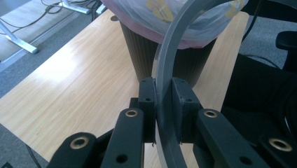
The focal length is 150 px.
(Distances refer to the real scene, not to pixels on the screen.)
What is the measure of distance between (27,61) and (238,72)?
68.41 inches

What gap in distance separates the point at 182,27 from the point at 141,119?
0.07m

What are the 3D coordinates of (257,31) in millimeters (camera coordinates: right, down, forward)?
(1094, -513, 1489)

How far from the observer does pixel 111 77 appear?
484mm

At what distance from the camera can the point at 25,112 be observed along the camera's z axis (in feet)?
1.42

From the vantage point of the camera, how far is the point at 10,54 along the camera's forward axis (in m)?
1.50

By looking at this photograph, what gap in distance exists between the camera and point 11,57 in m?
1.49

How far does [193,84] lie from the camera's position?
421 millimetres

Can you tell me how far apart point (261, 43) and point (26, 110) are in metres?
1.76

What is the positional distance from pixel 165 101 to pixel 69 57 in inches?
21.90

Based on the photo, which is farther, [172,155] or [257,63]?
[257,63]

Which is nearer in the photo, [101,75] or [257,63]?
[101,75]

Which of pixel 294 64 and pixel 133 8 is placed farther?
pixel 294 64

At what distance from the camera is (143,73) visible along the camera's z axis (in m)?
0.38

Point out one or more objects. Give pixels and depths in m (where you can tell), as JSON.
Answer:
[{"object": "black chair", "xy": [287, 38], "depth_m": 0.525}, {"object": "ring", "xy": [166, 63]}, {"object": "bin", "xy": [140, 53], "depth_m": 0.316}]

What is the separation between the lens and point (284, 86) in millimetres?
492

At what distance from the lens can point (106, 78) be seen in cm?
48.4

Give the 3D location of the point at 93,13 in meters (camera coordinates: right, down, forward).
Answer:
(-0.652, -0.844, 1.817)
